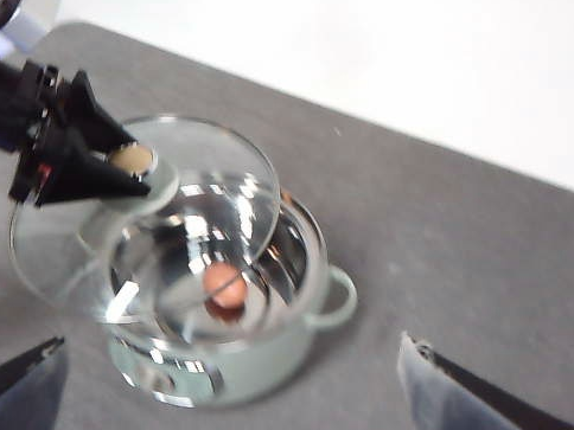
Prompt: More than 0.071 m wide: is that true of the egg at (x=223, y=278)? Answer yes or no.
Response: no

Prompt: Need depth of the egg at (x=223, y=278) from the camera. (Unit: metres) Round it.
Response: 0.58

Prompt: Looking at this photo, what's the depth of the lid at (x=131, y=258) in metres? Round it.
Response: 0.59

Prompt: Give me the direct distance from the egg at (x=223, y=278) to the lid at (x=131, y=258). (Unit: metres) Round it.
Response: 0.11

